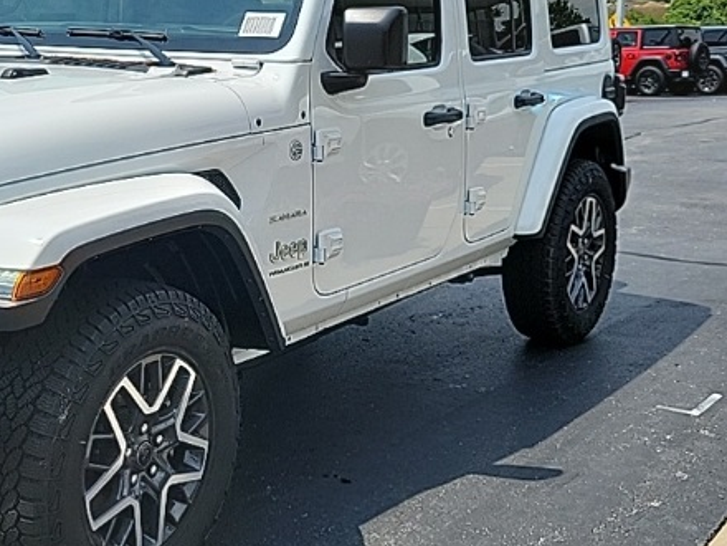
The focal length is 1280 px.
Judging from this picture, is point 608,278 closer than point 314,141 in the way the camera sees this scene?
No

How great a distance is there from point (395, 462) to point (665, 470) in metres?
0.93

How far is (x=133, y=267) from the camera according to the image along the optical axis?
3.46 meters

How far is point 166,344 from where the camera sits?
327 centimetres

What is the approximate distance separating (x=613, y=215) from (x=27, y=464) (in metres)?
3.92

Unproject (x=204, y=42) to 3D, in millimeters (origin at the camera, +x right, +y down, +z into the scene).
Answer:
(-521, -755, 4122)

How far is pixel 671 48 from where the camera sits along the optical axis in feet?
95.3

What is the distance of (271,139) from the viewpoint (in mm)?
3858

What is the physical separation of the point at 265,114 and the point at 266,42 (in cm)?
32

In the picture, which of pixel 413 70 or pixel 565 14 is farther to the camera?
pixel 565 14

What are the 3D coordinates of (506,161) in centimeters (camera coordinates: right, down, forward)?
(58, -46, 526)

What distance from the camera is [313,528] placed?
13.1ft

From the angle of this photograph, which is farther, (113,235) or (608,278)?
(608,278)

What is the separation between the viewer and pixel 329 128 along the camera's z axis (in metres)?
4.09

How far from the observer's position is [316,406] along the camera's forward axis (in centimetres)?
514

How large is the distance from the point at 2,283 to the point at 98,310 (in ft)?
1.23

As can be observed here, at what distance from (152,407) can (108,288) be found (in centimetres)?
34

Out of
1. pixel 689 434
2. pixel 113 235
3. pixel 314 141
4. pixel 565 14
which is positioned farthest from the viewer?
pixel 565 14

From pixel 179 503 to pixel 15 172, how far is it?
101 cm

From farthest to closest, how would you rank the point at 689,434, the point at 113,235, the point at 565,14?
the point at 565,14, the point at 689,434, the point at 113,235

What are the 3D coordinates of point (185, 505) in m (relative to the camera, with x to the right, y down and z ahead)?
(-0.48, 0.63, 3.48)

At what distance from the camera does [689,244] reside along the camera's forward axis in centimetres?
898

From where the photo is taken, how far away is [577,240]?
19.6 ft
